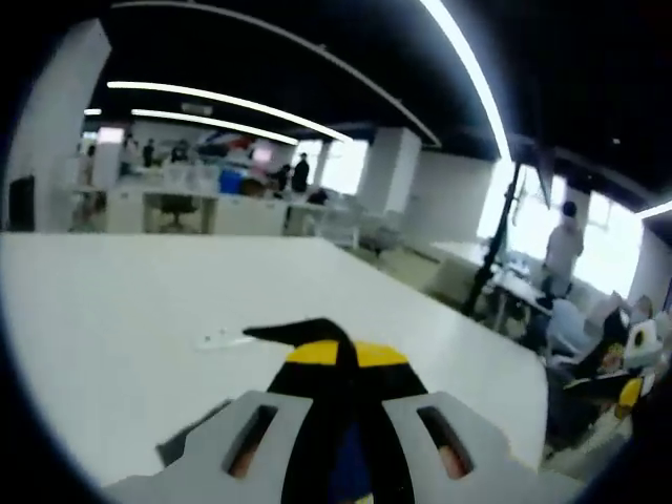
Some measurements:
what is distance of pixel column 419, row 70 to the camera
Roughly 225.1cm from the viewpoint.

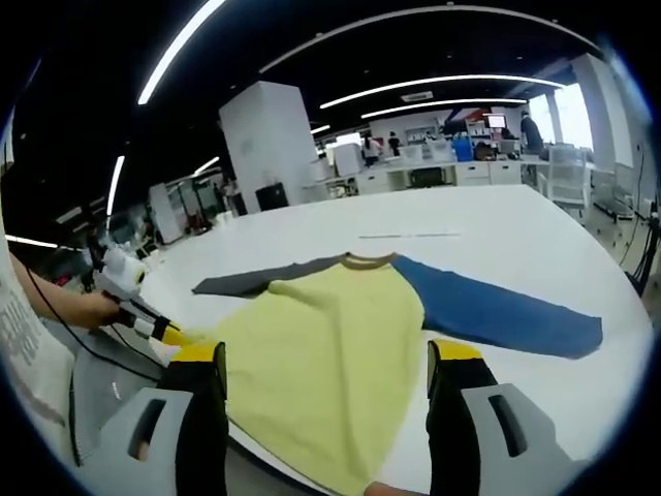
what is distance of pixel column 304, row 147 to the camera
Roughly 332.2cm from the viewpoint.

